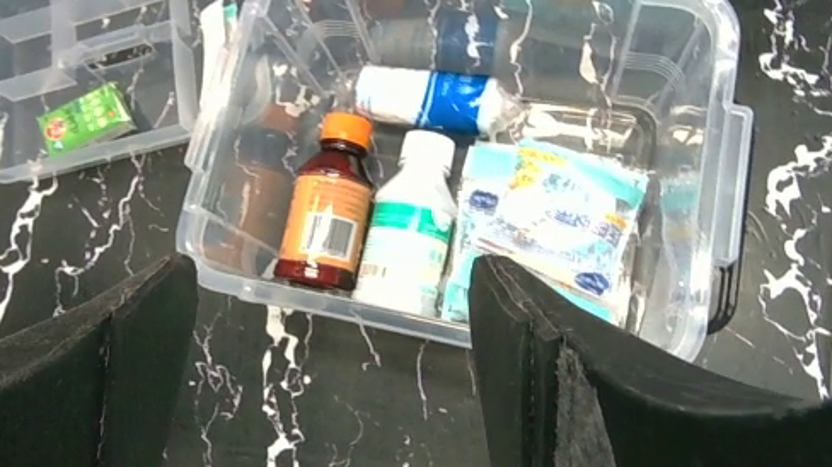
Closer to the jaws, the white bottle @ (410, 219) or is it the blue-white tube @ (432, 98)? white bottle
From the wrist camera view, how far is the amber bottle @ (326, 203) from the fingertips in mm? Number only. 214
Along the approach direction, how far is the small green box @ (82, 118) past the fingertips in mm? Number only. 238
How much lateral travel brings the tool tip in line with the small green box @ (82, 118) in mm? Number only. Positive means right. -175
